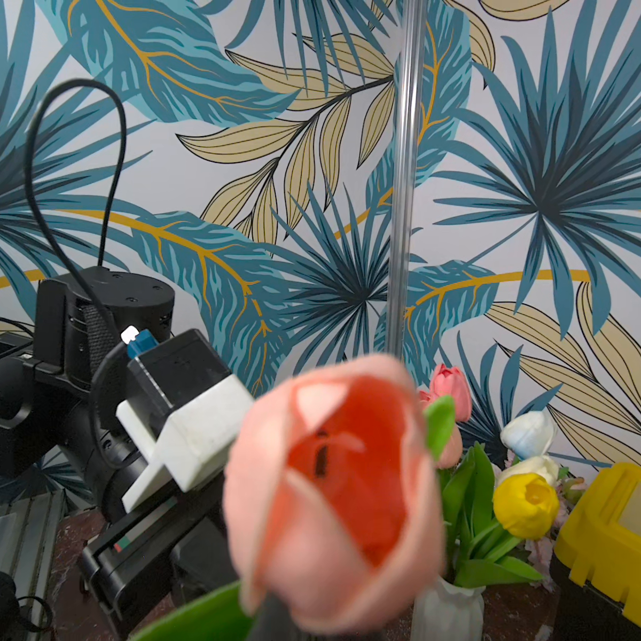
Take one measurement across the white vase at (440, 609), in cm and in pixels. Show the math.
Real span ≈ 6.1 cm
Opposite edges: (413, 609), (483, 611)
Span in pixels = √((483 − 413)² + (611 − 609)²) = 70 px
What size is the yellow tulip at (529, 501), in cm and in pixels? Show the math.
Real span ≈ 3.8 cm
Opposite edges: (504, 527), (548, 483)
Span in pixels = √((548 − 504)² + (527 − 483)²) = 62 px
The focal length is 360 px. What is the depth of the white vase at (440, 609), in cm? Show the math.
Depth = focal length × real span / span in pixels = 360 × 6.1 / 70 = 31.4 cm
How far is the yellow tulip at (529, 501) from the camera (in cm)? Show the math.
Depth = focal length × real span / span in pixels = 360 × 3.8 / 62 = 22.1 cm
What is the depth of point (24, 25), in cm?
47.7
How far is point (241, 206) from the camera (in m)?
0.667
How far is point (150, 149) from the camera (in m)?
0.578
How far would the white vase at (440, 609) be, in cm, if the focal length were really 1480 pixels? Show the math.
Depth = focal length × real span / span in pixels = 1480 × 6.1 / 70 = 129.0 cm
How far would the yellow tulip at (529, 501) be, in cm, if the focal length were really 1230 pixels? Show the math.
Depth = focal length × real span / span in pixels = 1230 × 3.8 / 62 = 75.4 cm
